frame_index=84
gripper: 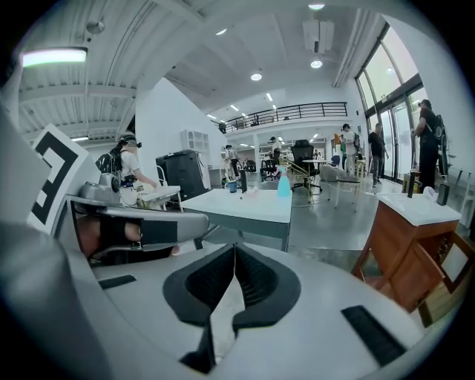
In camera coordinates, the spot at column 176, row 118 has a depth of 2.64 m.
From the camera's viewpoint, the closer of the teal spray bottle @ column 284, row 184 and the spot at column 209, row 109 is the teal spray bottle @ column 284, row 184.
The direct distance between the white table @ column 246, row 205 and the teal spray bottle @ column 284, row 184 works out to 0.28 m.
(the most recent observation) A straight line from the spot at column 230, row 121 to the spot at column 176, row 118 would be 4.82 m long.
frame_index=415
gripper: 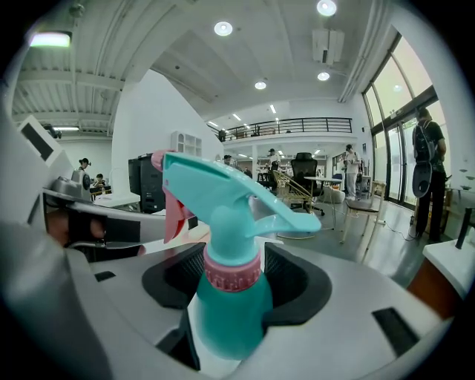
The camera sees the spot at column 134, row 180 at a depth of 1.52 m.
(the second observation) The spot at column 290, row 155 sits 6.13 m from the camera.
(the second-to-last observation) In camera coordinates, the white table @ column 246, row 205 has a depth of 0.60 m.
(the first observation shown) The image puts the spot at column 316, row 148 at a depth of 5.74 m.
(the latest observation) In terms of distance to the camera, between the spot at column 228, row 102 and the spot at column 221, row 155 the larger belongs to the spot at column 228, row 102.
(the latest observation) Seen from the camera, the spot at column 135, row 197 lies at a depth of 0.92 m.
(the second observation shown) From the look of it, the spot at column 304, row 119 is 4.55 m from the camera.
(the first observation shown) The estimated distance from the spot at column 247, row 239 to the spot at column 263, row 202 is 0.34 m.
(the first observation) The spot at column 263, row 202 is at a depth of 0.61 m.
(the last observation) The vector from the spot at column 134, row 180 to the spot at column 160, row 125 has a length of 1.56 m.
